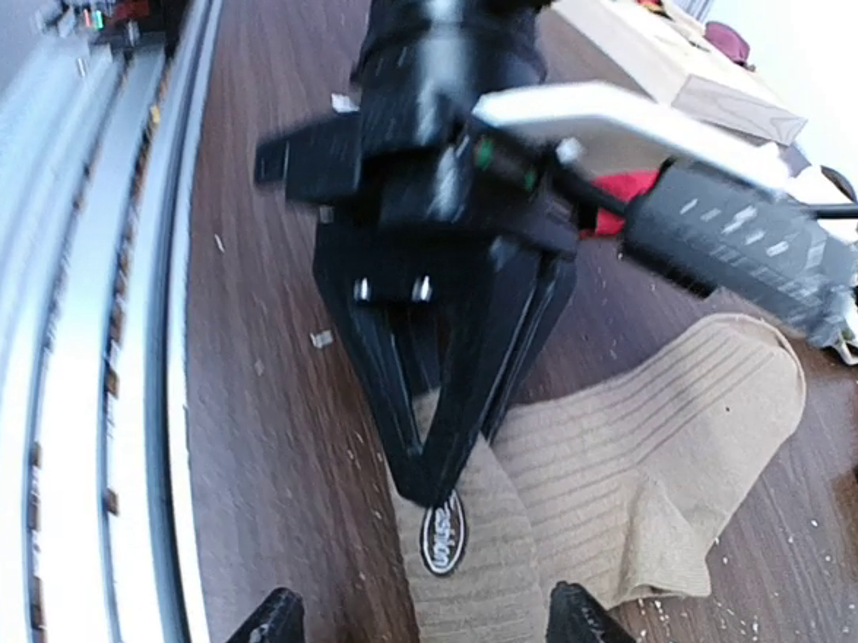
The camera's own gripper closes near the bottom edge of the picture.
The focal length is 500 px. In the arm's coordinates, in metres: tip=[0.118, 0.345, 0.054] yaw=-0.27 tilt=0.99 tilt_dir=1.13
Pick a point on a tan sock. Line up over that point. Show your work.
Tan sock: at (607, 488)
Going straight down, the gripper lands at: (383, 618)
Offset right in the image ≈ 0.082 m
Offset up in the image ≈ 0.044 m
Image right, in the arm's axes = (cos(yaw), sin(yaw)) = (cos(-0.27), sin(-0.27)) = (0.964, -0.267)
Image up, in the arm's axes = (-sin(yaw), cos(yaw)) = (0.267, 0.964)
Move = offset right × image right + offset up × image up = 0.082 × (0.964, -0.267) + 0.044 × (0.267, 0.964) = (0.091, 0.021) m
Target = tip + move = (0.118, 0.345) + (0.091, 0.021) = (0.209, 0.366) m
Length of the move = √(0.091² + 0.021²) = 0.093 m
Lined up already (within 0.02 m)? 0.093 ≥ 0.02, so no
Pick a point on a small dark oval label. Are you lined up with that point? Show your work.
Small dark oval label: at (445, 522)
Going straight down, the gripper lands at: (383, 618)
Offset right in the image ≈ 0.013 m
Offset up in the image ≈ 0.028 m
Image right, in the arm's axes = (cos(yaw), sin(yaw)) = (cos(-0.27), sin(-0.27)) = (0.964, -0.267)
Image up, in the arm's axes = (-sin(yaw), cos(yaw)) = (0.267, 0.964)
Move = offset right × image right + offset up × image up = 0.013 × (0.964, -0.267) + 0.028 × (0.267, 0.964) = (0.020, 0.024) m
Target = tip + move = (0.118, 0.345) + (0.020, 0.024) = (0.138, 0.369) m
Length of the move = √(0.020² + 0.024²) = 0.031 m
Lined up (within 0.02 m)? 0.031 ≥ 0.02, so no
